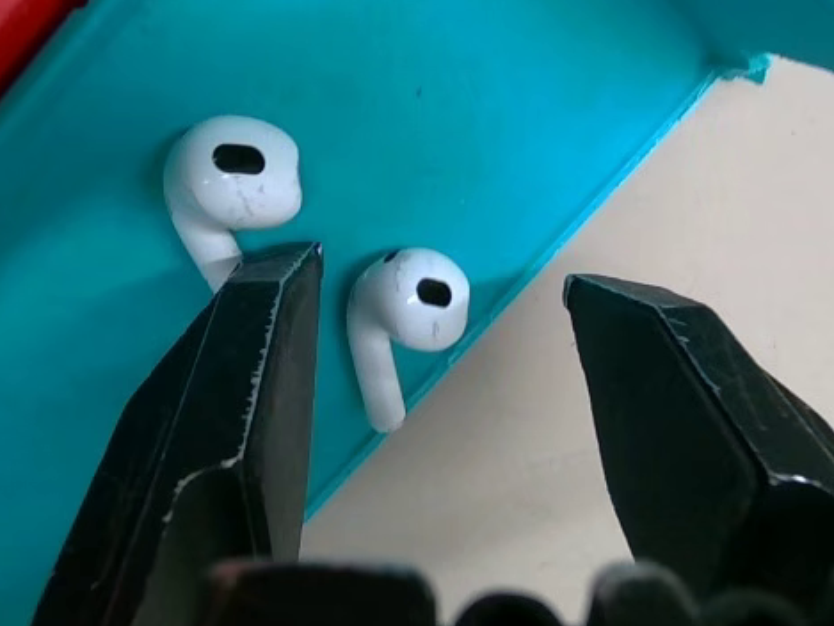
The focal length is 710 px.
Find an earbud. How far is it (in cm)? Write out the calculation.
Location: (409, 301)
Edge pixels: (359, 381), (444, 256)
Size in the image = √((444 - 359)² + (381 - 256)²) = 151 px
True size ≈ 2.3 cm
Distance from the camera = focal length × true size / size in the image = 710 × 2.3 / 151 = 10.8 cm
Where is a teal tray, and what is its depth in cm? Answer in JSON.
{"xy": [475, 13], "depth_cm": 10.1}
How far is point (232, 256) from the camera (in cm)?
9.8
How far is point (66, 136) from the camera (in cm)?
8.8
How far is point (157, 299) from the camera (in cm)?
10.0
